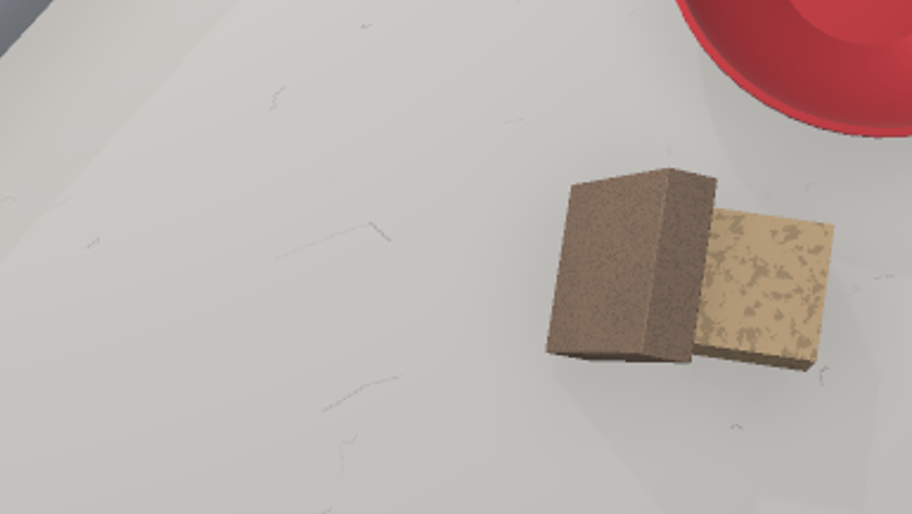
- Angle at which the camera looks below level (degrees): 80 deg
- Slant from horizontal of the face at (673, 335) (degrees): 28 deg
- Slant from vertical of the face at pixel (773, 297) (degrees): 90 deg
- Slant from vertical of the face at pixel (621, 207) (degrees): 28 deg
